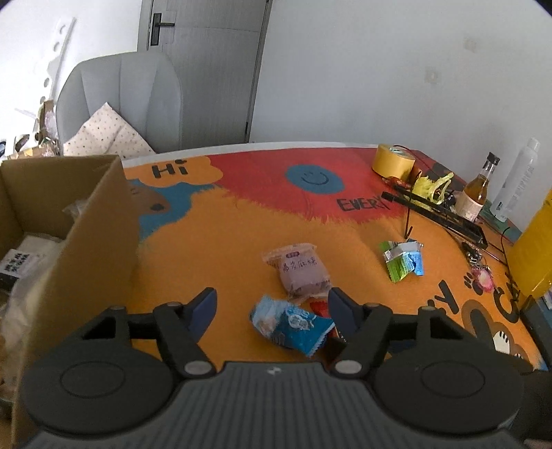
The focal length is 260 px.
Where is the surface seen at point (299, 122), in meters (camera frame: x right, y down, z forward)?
(0.147, -0.608, 1.336)

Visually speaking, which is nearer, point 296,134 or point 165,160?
point 165,160

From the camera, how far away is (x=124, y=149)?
28.39 inches

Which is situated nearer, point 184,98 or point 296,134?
point 296,134

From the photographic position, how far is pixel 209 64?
1.432 metres

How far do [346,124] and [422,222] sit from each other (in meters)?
0.821

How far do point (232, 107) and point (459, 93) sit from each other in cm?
155.9

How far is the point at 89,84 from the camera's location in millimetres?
602

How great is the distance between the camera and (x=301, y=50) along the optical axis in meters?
1.159

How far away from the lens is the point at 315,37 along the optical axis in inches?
40.63

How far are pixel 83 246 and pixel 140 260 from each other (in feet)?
0.368

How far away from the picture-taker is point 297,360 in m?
0.178

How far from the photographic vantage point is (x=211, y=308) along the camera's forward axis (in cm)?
12.7

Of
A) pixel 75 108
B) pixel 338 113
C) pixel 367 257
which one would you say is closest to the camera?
pixel 367 257

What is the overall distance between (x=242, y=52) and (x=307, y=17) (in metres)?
0.603

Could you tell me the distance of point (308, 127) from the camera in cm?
128.2

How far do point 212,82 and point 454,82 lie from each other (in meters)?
1.508

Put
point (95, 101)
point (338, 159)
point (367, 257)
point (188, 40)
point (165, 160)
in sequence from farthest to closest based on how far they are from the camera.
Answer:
point (188, 40) → point (95, 101) → point (338, 159) → point (165, 160) → point (367, 257)

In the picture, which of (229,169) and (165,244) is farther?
(229,169)

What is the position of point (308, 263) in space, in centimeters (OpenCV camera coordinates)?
(3.0, 2.7, 21.7)

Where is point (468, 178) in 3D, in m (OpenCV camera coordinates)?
(0.593, -0.161, 0.604)

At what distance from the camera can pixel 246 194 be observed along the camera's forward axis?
0.325 metres

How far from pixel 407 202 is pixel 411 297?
18.6 centimetres
